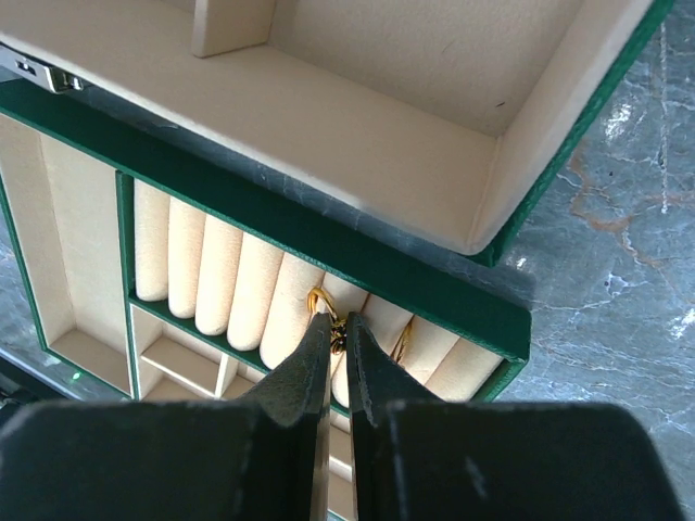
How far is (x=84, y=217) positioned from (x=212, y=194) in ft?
0.303

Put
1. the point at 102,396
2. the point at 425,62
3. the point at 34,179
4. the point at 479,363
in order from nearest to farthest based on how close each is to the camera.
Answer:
the point at 425,62 → the point at 479,363 → the point at 34,179 → the point at 102,396

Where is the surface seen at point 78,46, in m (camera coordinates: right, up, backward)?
(-0.053, 0.043, -0.084)

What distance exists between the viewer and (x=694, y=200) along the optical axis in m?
0.107

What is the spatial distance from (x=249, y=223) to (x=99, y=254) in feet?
0.370

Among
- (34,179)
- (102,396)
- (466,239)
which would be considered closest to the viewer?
(466,239)

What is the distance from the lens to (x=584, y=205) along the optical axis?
0.387 ft

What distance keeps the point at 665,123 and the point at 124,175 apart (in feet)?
0.530

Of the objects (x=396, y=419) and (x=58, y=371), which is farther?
(x=58, y=371)

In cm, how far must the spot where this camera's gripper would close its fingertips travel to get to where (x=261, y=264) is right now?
3.4

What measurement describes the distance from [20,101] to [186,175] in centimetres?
7.3

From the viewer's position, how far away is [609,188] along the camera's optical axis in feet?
0.371

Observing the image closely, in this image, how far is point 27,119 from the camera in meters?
0.150

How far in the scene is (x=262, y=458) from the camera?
0.125 feet

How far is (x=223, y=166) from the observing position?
157 mm

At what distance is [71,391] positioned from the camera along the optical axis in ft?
1.089

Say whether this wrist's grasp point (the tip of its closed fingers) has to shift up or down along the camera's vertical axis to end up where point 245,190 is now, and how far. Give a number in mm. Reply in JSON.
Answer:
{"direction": "up", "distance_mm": 46}

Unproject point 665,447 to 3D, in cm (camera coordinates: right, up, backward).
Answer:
(11.4, -6.6, -15.0)

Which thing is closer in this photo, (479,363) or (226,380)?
(479,363)

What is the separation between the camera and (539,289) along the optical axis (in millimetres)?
136

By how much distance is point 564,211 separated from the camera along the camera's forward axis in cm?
12.1

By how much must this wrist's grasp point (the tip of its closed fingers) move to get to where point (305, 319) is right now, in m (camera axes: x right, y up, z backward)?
(-0.013, -0.001, -0.007)

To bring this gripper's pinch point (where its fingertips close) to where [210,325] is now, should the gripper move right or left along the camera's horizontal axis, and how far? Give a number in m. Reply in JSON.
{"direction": "left", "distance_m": 0.055}

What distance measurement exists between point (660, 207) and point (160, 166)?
0.154m

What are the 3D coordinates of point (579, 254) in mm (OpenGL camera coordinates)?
(70, 2, -126)

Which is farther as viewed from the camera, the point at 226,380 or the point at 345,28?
the point at 226,380

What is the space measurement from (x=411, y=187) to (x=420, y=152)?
1.7 cm
